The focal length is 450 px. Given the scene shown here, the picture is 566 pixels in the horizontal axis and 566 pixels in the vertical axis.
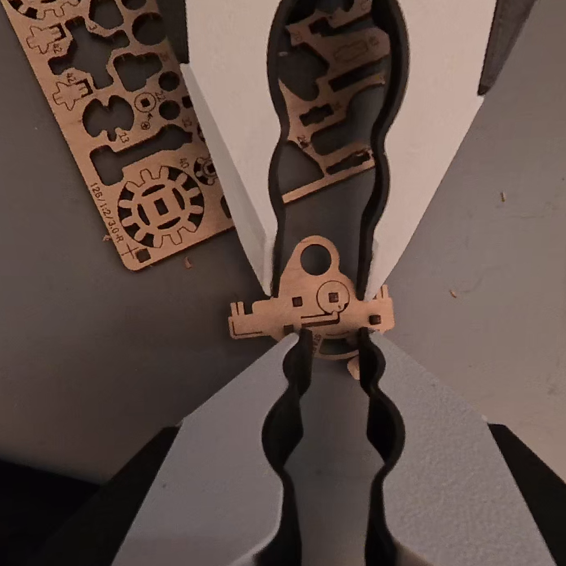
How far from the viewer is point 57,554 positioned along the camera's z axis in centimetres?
6.7

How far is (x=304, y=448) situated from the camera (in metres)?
0.153

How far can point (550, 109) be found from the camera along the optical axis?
0.181 metres

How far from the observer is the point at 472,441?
0.083 meters

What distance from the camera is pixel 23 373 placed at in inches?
6.72

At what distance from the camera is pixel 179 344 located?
16.8 cm

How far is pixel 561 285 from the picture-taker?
0.161 m
